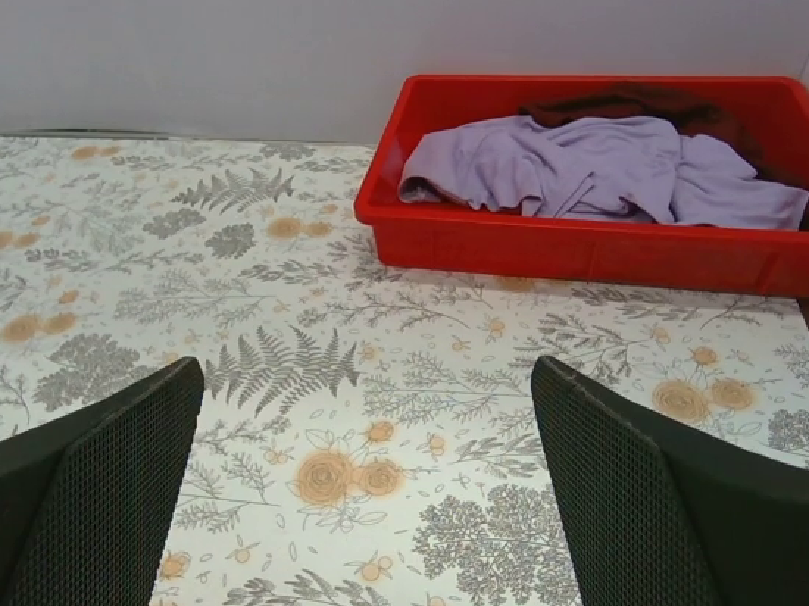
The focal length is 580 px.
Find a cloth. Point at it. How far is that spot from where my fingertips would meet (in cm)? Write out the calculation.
Where the fingertips would meet: at (365, 369), depth ≈ 14.9 cm
Cloth: at (630, 169), depth ≈ 57.2 cm
Ahead = object depth - fingertip depth = 57.2 - 14.9 = 42.3 cm
Right of the fingertips ≈ 25.9 cm
Down from the fingertips ≈ -14.4 cm
Total distance = √(ahead² + right² + down²) = √(42.3² + 25.9² + (-14.4)²) = 51.6 cm
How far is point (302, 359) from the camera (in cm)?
51.3
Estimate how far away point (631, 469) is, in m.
0.092
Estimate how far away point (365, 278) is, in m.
0.581
